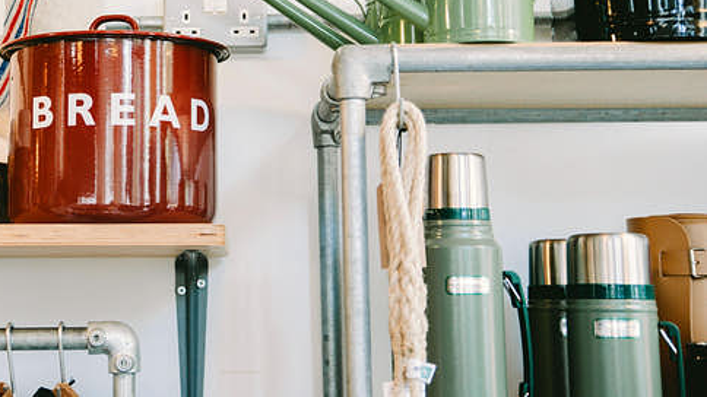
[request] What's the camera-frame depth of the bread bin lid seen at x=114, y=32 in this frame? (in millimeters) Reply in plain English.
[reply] Along the camera's viewing axis, the bread bin lid seen at x=114, y=32 is 1710 mm out.
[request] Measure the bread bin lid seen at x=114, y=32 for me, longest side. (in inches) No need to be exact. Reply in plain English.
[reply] The longest visible dimension of the bread bin lid seen at x=114, y=32 is 10 in.
